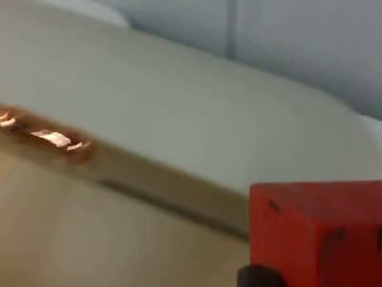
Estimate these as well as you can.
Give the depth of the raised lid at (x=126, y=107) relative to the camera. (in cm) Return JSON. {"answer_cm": 42.0}
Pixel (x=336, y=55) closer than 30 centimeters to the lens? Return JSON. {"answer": false}
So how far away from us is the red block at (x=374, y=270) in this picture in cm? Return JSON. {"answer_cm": 9.0}
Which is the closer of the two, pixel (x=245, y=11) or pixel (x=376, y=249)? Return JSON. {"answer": "pixel (x=376, y=249)"}
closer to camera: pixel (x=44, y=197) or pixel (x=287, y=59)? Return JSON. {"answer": "pixel (x=44, y=197)"}
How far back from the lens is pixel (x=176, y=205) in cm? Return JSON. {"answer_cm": 49.8}
